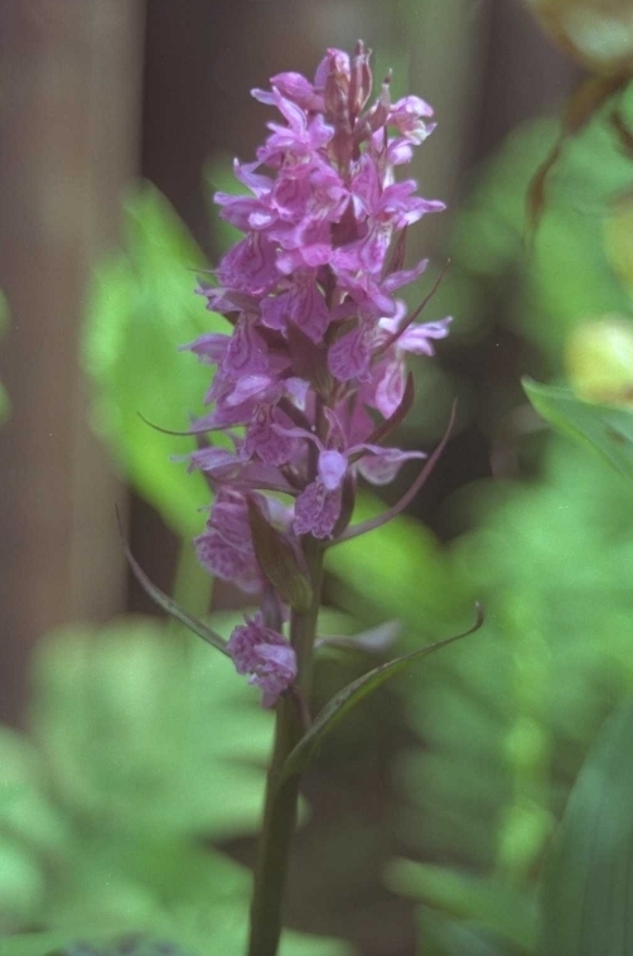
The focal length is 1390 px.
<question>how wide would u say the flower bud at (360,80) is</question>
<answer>3mm</answer>
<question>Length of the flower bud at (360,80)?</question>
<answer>12mm</answer>
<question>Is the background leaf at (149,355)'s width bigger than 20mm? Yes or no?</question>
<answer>Yes</answer>
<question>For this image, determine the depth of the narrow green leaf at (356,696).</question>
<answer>217mm</answer>
